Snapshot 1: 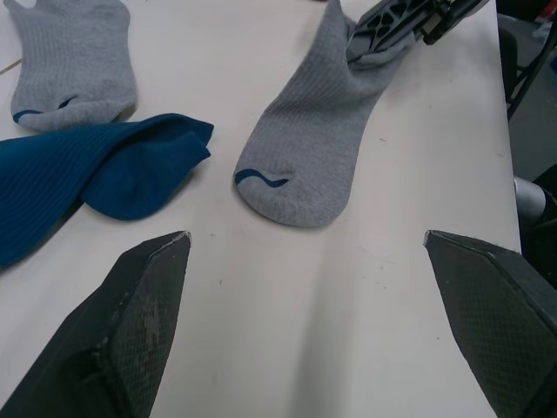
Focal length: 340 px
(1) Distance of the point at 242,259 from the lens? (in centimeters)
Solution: 18.7
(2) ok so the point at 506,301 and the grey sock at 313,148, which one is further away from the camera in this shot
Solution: grey sock at 313,148
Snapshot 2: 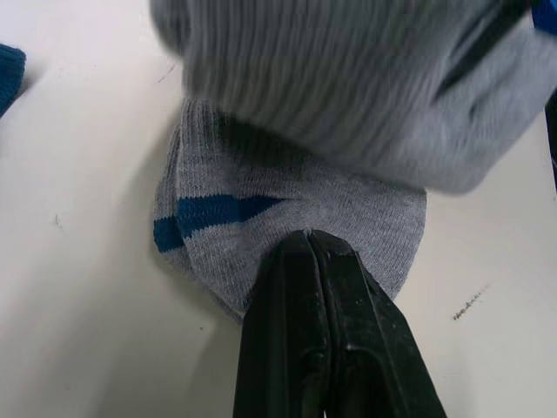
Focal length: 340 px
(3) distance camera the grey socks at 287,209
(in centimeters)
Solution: 9.8
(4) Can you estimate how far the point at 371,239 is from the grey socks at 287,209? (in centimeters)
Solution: 2.9
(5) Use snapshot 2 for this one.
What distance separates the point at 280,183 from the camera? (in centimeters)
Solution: 10.1
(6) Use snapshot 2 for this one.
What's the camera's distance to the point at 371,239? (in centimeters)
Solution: 10.6
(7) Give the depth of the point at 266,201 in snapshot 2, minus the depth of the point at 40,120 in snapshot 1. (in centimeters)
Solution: -11.6
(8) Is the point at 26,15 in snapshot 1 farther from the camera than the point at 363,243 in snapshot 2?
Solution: yes
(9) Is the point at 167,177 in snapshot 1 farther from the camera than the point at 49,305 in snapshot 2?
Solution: yes
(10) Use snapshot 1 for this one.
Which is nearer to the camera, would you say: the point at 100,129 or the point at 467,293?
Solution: point at 467,293
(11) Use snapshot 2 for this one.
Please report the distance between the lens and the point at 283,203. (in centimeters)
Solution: 9.9
